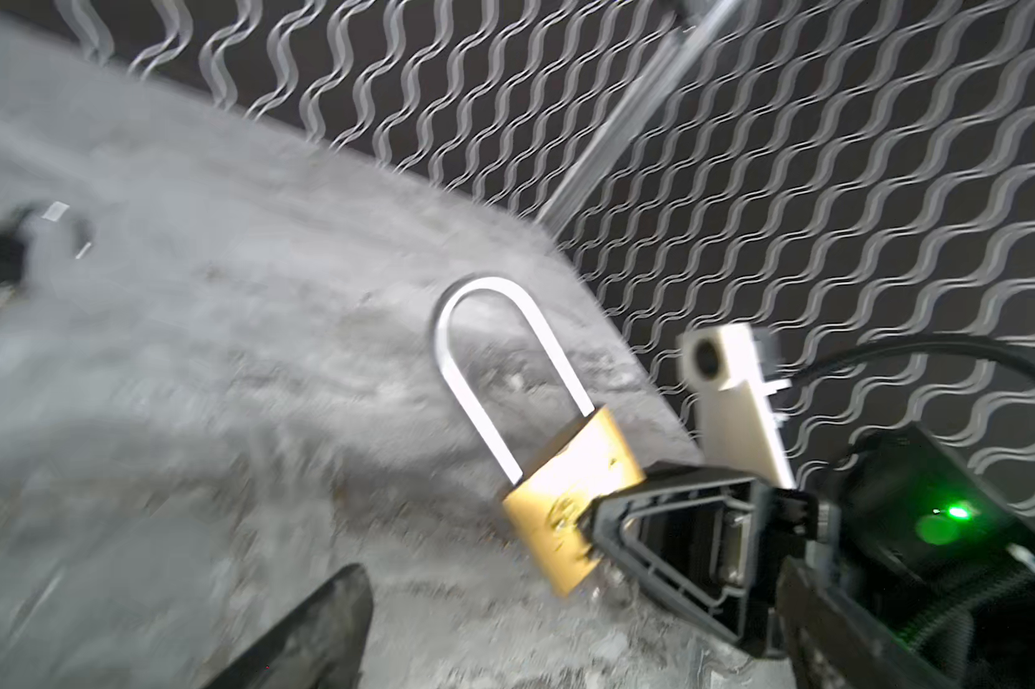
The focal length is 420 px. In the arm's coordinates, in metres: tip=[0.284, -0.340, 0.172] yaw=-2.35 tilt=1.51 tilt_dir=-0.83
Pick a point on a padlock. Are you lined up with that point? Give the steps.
Padlock: pixel (586, 465)
Where the gripper would land if it went straight down: below the picture
Offset right in the picture ≈ 0.024 m
Offset up in the picture ≈ 0.068 m
Picture right, in the arm's axes = (cos(yaw), sin(yaw)) = (cos(-2.35), sin(-2.35)) = (-0.703, -0.711)
Picture up, in the arm's axes = (-sin(yaw), cos(yaw)) = (0.711, -0.703)
Move = offset right × picture right + offset up × picture up = 0.024 × (-0.703, -0.711) + 0.068 × (0.711, -0.703) = (0.031, -0.065) m
Target = tip + move = (0.284, -0.340) + (0.031, -0.065) = (0.315, -0.405) m
Length of the move = √(0.031² + (-0.065)²) = 0.072 m
Lined up (within 0.02 m)? 0.072 ≥ 0.02, so no
